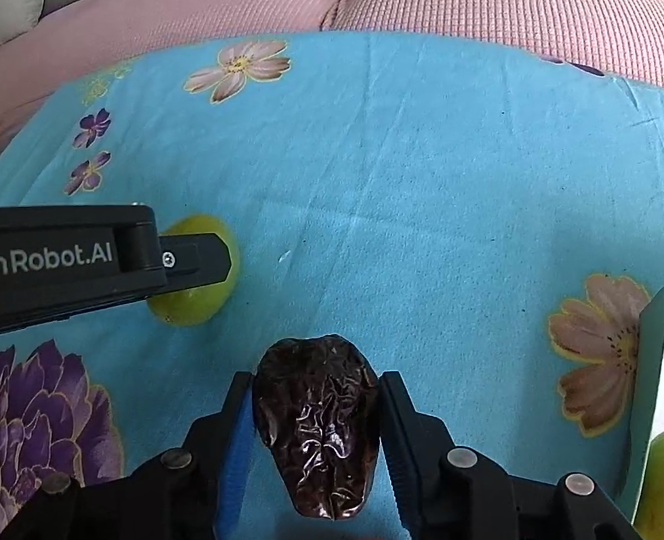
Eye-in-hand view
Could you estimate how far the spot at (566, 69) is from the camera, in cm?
The camera is 21.9 cm from the spot at (566, 69).
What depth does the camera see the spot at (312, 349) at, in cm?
Its depth is about 11.1 cm.
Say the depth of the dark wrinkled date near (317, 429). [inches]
3.9 in.
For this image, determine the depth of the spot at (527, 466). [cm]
About 12.1 cm from the camera.
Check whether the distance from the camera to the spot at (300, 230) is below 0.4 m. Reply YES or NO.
YES.
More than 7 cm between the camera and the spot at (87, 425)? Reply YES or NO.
YES.
